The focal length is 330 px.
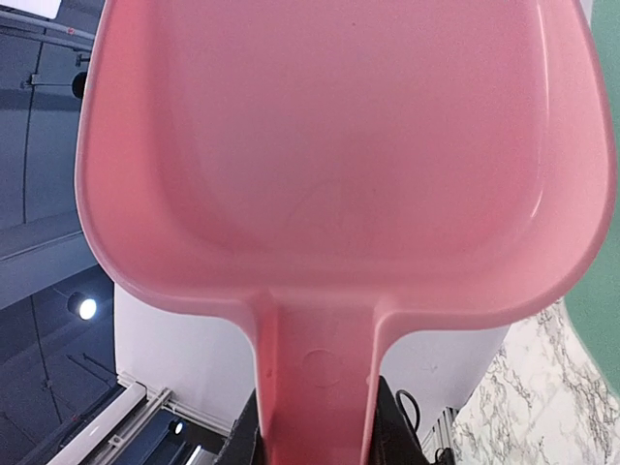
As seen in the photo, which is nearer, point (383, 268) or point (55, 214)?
point (383, 268)

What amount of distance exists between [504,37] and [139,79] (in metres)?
0.122

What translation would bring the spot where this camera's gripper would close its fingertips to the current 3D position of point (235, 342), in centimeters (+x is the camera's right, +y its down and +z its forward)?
(-16.1, 21.9, 67.2)

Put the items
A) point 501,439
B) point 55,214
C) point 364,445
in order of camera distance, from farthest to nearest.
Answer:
point 55,214 > point 501,439 > point 364,445

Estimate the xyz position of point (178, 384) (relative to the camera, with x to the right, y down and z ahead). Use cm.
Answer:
(-35.3, 44.0, 84.4)

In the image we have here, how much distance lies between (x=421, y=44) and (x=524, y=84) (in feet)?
0.118

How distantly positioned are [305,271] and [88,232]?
62 millimetres

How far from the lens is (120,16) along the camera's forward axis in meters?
0.085

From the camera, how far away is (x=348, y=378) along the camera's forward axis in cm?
6.8

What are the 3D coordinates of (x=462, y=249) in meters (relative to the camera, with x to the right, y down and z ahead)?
(0.047, 0.006, 0.090)

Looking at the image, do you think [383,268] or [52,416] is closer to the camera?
[383,268]

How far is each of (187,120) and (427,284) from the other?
0.090 metres

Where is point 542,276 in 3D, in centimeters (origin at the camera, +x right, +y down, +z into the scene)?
(5.6, 1.1, 6.3)

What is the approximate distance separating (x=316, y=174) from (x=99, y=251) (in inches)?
2.57

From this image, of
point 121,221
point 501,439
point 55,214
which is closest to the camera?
point 121,221

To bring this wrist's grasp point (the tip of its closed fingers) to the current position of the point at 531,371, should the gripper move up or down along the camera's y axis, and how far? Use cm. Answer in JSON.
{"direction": "down", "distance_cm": 17.4}

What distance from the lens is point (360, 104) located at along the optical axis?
0.309 feet

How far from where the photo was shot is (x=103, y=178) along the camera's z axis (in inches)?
3.36

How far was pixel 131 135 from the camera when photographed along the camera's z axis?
0.315ft

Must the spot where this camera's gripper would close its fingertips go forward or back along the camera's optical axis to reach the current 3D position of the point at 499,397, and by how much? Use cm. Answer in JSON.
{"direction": "forward", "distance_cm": 38.3}

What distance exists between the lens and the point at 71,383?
2524 millimetres

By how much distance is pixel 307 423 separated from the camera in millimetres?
70

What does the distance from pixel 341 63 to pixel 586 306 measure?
1.552 ft

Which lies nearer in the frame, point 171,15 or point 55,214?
point 171,15

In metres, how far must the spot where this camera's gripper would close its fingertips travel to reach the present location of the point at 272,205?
0.061

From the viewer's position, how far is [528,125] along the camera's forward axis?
0.277 ft

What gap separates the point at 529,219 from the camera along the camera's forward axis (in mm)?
86
